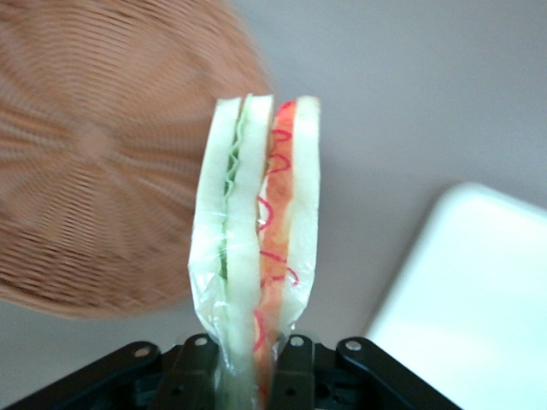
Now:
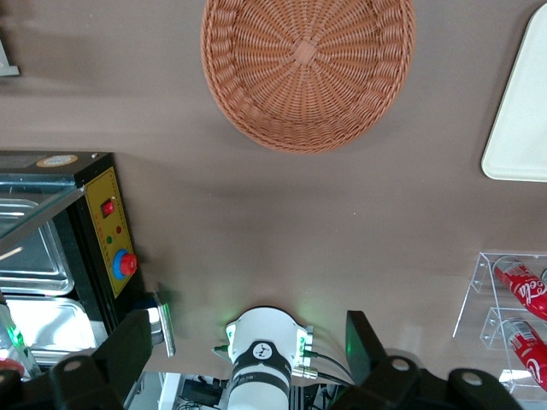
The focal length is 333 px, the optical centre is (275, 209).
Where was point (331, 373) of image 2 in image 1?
out of view
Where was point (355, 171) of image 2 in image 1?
[162, 339]
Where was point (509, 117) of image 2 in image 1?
[395, 316]
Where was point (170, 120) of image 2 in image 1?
out of view
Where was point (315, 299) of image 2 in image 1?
out of view
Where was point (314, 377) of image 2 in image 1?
out of view
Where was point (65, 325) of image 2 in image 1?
out of view
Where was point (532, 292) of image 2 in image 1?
out of view
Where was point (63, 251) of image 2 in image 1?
out of view
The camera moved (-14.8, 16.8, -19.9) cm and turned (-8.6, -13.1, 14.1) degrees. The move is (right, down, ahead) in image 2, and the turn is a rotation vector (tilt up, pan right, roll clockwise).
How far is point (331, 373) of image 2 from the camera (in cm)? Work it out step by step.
In image 1: out of view, so can't triangulate
Depth: about 83.4 cm
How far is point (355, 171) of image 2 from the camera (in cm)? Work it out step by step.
In image 1: (162, 339)
Lens distortion: small
Without the rotation = (162, 339) rotated by (8.6, 13.1, -14.1) degrees = (271, 293)
Parallax in y = 293 - 171 = 122 px
Pixels from centre = 293 - 209 = 84 px
Depth = (focal length * move down - pixels from centre * move ahead) / parallax = (333 * 16.8 - 84 * (-19.9)) / 122 = (5594.4 - (-1671.6)) / 122 = 7266 / 122 = 59.6 cm
